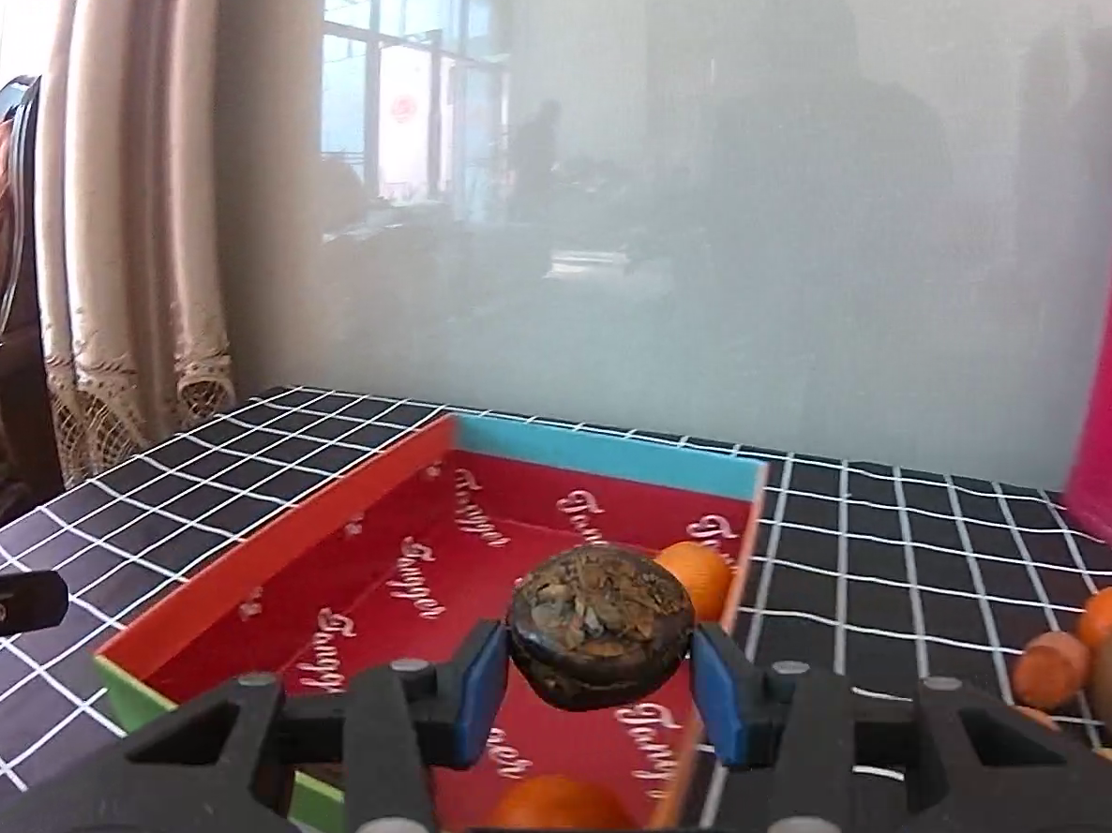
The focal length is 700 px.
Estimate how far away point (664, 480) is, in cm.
33.8
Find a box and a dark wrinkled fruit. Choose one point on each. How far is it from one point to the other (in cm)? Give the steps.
Box: at (411, 548), depth ≈ 33.5 cm
Dark wrinkled fruit: at (598, 620), depth ≈ 12.7 cm
Offset in the image plane ≈ 9.4 cm
Depth offset = 33.5 - 12.7 = 20.8 cm
Straight-line distance = √(offset in the image plane² + depth offset²) = √(9.4² + 20.8²) = 22.8 cm
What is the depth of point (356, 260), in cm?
58.9
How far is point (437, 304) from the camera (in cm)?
57.9
